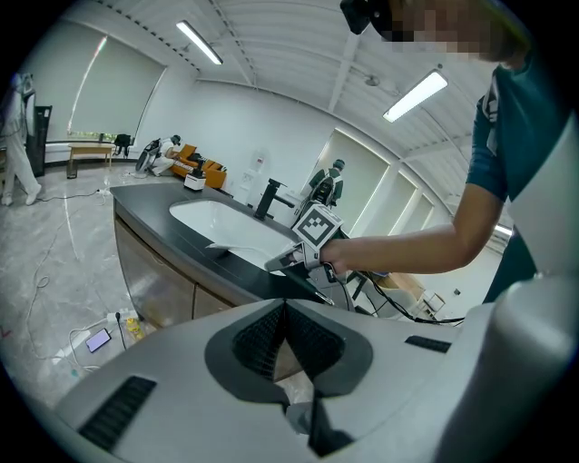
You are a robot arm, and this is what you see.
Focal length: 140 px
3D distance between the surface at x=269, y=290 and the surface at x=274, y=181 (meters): 0.47
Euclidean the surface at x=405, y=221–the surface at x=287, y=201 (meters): 3.96
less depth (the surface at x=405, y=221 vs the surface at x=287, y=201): surface at x=287, y=201
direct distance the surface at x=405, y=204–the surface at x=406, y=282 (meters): 2.10
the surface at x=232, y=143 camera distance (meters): 2.87
